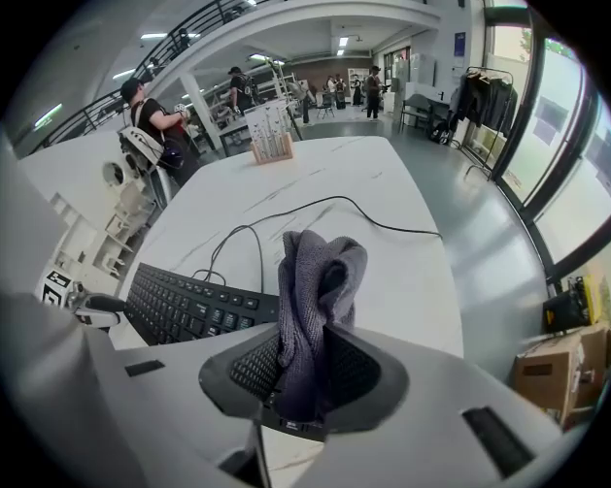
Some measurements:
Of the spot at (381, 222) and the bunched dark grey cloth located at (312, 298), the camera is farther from the spot at (381, 222).
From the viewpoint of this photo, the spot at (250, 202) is 269 mm away.
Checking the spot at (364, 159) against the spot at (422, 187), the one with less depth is the spot at (364, 159).
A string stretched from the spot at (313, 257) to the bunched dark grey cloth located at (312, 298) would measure 27 mm.
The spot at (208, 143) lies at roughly 3359 mm from the camera.
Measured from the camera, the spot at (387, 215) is 191 mm away.
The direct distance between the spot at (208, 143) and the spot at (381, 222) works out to 5208 mm.
